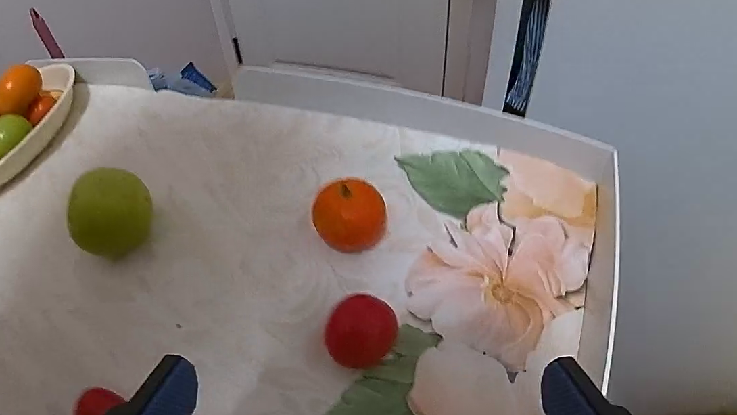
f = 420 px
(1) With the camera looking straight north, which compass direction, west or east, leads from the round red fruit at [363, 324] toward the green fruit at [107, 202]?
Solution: west
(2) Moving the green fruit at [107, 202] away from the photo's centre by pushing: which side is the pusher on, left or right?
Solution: right
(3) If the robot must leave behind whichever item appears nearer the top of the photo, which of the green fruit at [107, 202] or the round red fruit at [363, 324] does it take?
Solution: the round red fruit
